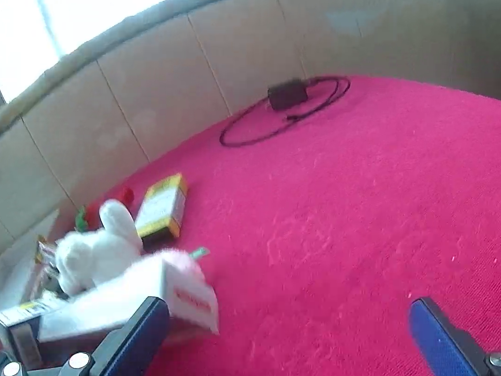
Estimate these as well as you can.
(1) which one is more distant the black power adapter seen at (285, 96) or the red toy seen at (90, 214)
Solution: the black power adapter
